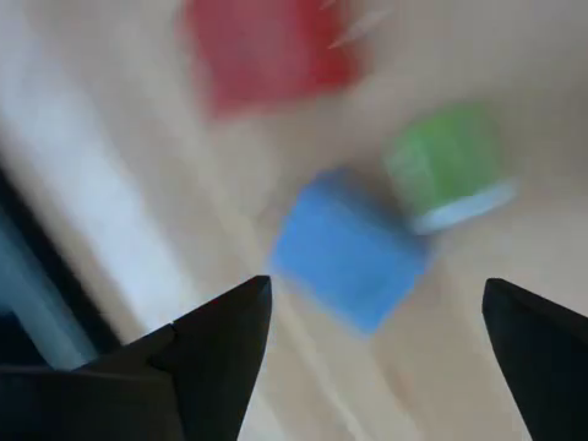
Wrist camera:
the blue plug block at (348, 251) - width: 0.055 metres
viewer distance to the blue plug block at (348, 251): 0.154 metres
